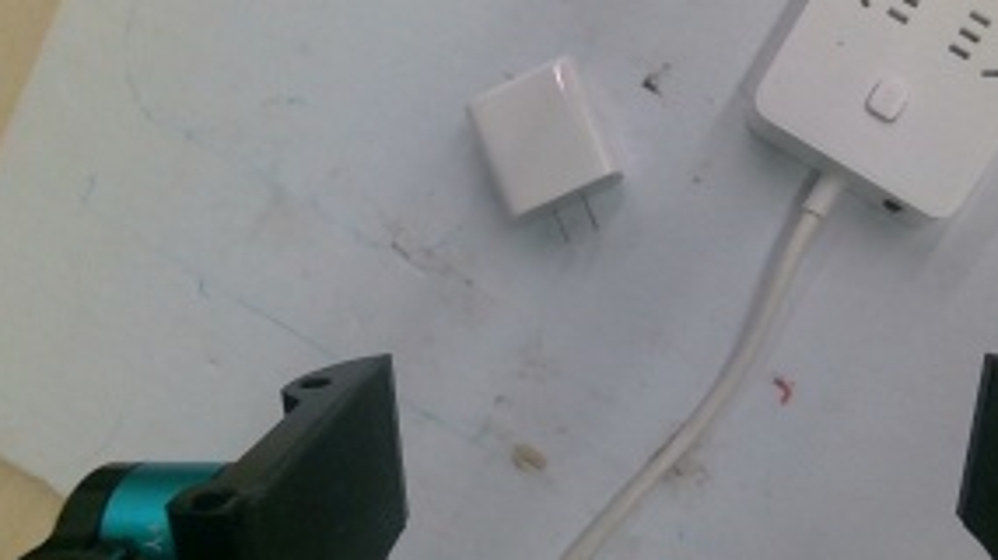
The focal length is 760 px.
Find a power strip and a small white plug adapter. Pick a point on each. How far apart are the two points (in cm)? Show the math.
Power strip: pixel (908, 68), depth ≈ 27.0 cm
Small white plug adapter: pixel (548, 152), depth ≈ 28.9 cm
Difference across the image ≈ 13.3 cm
Depth difference = 28.9 - 27.0 = 1.9 cm
Distance = √(difference across the image² + depth difference²) = √(13.3² + 1.9²) = 13.4 cm
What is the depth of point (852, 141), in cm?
27.6
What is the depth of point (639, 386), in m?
0.324
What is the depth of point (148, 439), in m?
0.353
